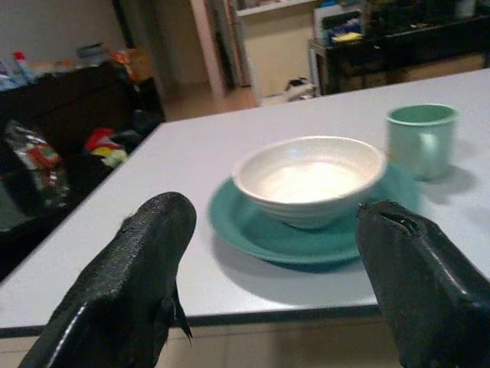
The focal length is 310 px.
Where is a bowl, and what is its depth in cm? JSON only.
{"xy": [307, 180], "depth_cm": 37.7}
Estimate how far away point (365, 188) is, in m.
0.276
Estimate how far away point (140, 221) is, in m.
0.077
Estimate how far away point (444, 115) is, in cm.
38.9
